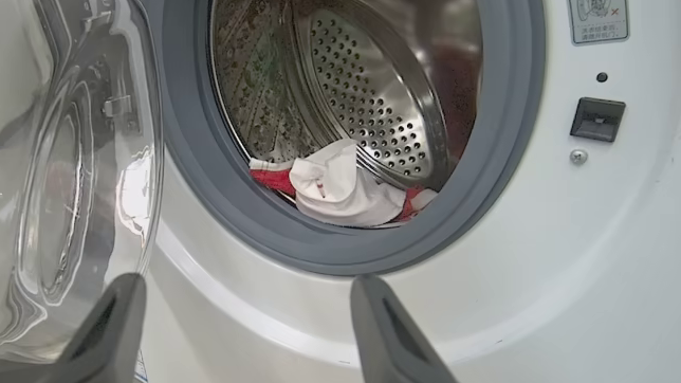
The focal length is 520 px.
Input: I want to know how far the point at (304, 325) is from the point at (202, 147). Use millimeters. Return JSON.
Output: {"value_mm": 206}
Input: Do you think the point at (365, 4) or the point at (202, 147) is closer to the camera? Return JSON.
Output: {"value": "point at (202, 147)"}
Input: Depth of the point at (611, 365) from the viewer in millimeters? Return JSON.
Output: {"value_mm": 345}
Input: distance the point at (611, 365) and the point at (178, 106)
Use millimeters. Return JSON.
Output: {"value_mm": 408}
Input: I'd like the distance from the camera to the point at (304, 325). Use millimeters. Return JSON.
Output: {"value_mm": 494}
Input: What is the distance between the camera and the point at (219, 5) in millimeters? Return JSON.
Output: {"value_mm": 537}
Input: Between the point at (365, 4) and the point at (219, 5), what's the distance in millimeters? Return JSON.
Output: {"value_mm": 285}
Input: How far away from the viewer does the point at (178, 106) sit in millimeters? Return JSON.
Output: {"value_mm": 501}
